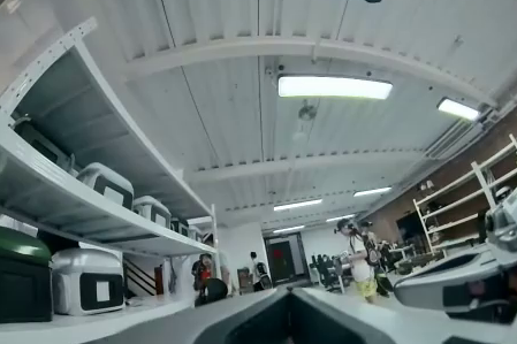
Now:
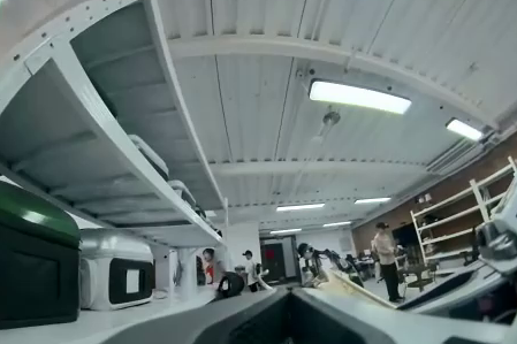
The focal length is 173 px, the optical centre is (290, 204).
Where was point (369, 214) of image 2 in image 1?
[372, 205]
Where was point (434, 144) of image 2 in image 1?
[429, 127]
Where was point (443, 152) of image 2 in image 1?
[441, 135]
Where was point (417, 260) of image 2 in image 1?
[424, 250]
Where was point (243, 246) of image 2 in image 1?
[246, 247]
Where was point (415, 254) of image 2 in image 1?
[421, 244]
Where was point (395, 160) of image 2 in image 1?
[390, 148]
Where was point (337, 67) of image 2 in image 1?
[305, 58]
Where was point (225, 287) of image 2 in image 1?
[205, 293]
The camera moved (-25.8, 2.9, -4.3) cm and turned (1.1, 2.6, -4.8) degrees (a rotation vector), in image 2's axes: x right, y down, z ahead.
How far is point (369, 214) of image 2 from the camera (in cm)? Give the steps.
Same point in image 1: (372, 205)
Lens distortion: small
With the camera's turn undone = (372, 205) rotated by (-1.1, -2.6, 4.8) degrees = (362, 215)
Disparity in x = 362 - 369 = -7 px, too small to triangulate
Depth by eye ≈ 516.1 cm
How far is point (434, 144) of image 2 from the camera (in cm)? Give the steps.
Same point in image 1: (429, 127)
Lens distortion: too large to triangulate
Depth by eye ≈ 290.0 cm
